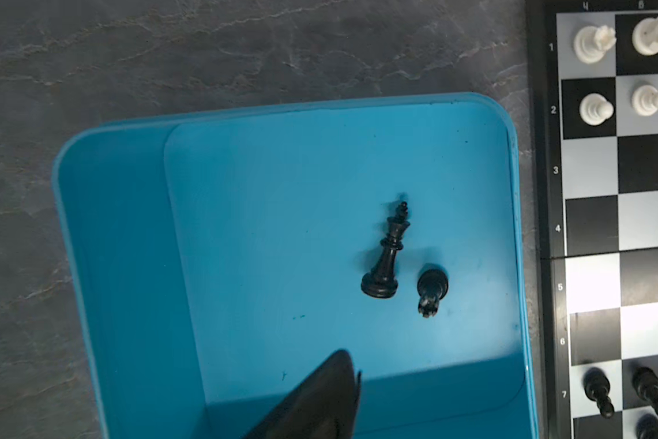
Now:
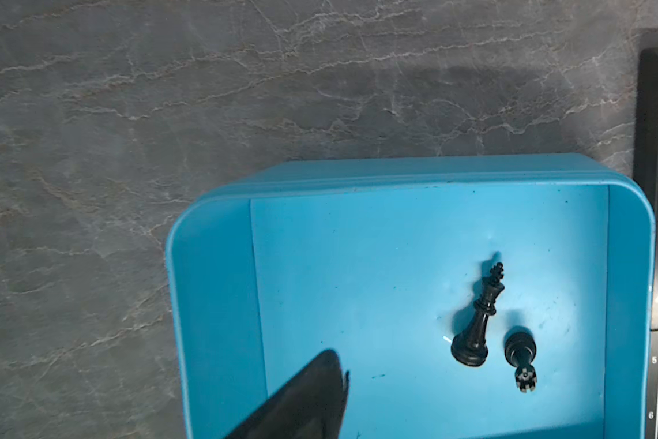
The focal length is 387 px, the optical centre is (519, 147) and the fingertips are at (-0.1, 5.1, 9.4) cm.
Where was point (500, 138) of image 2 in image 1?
[397, 84]
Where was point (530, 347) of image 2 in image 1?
[443, 283]
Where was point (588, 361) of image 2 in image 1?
[501, 294]
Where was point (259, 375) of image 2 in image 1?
[182, 320]
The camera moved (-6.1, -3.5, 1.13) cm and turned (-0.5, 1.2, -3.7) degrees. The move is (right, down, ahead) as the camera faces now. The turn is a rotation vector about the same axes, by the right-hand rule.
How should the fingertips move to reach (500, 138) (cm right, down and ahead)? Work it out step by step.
In image 1: (397, 84)
Lens distortion: small
Without the rotation = (397, 84) rotated by (0.5, -1.2, 3.7) degrees = (392, 72)
Disparity in x = 392 - 500 = -108 px
Pixels from centre = 392 - 519 = -127 px
Depth = (focal length * move right - pixels from centre * move ahead) / disparity = (387 * (-6.1) - (-127) * 1.13) / (-108) = (-2360.7 - (-143.51)) / (-108) = -2217.19 / (-108) = 20.5 cm
Right of the camera = (x - centre x) * depth / focal length = (500 - 519) * 20.5 / 387 = -1.0 cm
Down from the camera = (y - centre y) * depth / focal length = (138 - 147) * 20.5 / 387 = -0.5 cm
Offset = (right, down, depth) - fingertips = (-1.0, -0.5, 20.5) - (-0.1, 5.1, 9.4) = (-0.9, -5.6, 11.1) cm
Between the fingers? no
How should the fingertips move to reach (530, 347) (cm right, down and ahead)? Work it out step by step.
In image 1: (443, 283)
Lens distortion: small
Without the rotation = (443, 283) rotated by (0.5, -1.2, 3.7) degrees = (426, 274)
Disparity in x = 426 - 530 = -104 px
Pixels from centre = 426 - 519 = -93 px
Depth = (focal length * move right - pixels from centre * move ahead) / disparity = (387 * (-6.1) - (-93) * 1.13) / (-104) = (-2360.7 - (-105.09)) / (-104) = -2255.61 / (-104) = 21.7 cm
Right of the camera: about 0.6 cm
Down from the camera: about 10.5 cm
Offset = (right, down, depth) - fingertips = (0.6, 10.5, 21.7) - (-0.1, 5.1, 9.4) = (0.7, 5.4, 12.3) cm
Between the fingers? no
